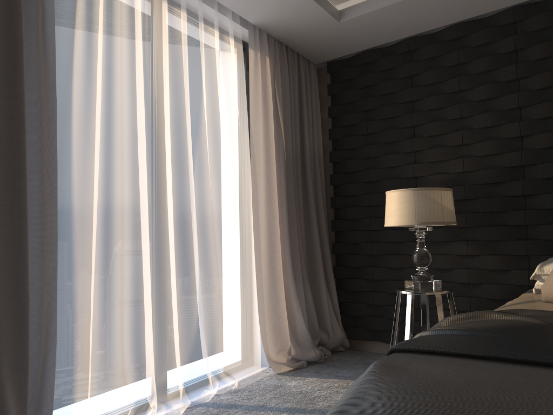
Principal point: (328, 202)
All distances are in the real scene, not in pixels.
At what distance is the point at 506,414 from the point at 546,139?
93.4 inches

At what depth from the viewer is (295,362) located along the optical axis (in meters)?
3.50

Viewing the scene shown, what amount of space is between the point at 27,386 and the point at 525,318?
6.04ft

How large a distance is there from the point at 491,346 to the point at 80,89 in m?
2.08

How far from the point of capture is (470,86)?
3.42 metres

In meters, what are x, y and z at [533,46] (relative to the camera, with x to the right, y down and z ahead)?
(1.37, -1.05, 3.17)

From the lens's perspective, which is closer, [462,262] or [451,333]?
[451,333]

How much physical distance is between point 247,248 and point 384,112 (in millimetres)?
1548

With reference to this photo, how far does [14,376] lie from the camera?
1704mm

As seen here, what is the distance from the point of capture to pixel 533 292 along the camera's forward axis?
116 inches

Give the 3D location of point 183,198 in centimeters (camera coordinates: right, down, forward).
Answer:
(-84, -2, 276)

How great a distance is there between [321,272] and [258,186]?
901 millimetres

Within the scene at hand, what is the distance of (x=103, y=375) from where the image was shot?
2.28m

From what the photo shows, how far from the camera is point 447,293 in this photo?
2928 millimetres

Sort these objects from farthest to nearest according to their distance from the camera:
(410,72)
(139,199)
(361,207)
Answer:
(361,207) > (410,72) > (139,199)

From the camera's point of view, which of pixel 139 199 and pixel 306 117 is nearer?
pixel 139 199

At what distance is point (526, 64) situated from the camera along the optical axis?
10.5 feet

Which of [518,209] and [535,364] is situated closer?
[535,364]

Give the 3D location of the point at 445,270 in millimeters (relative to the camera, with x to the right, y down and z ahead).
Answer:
(860, 499, 3508)

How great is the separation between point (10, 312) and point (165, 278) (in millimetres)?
885

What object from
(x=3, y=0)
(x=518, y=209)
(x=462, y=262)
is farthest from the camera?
(x=462, y=262)

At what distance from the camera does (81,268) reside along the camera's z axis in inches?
84.7

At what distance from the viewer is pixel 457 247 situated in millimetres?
3433
